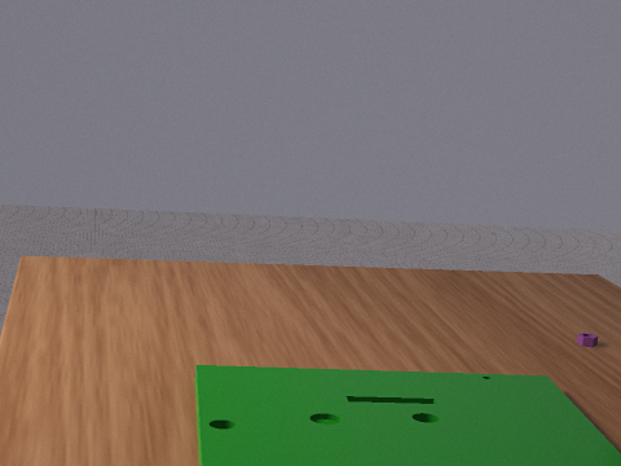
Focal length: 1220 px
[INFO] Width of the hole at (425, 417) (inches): 0.6
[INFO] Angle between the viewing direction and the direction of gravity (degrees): 79
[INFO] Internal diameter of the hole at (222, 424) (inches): 0.5
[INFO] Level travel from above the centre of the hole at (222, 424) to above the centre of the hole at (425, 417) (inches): 4.4
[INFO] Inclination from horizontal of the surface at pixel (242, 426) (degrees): 1
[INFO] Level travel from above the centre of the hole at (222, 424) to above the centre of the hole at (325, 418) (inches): 2.2
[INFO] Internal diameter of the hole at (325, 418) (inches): 0.7
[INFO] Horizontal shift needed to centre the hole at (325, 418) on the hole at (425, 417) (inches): 2.2
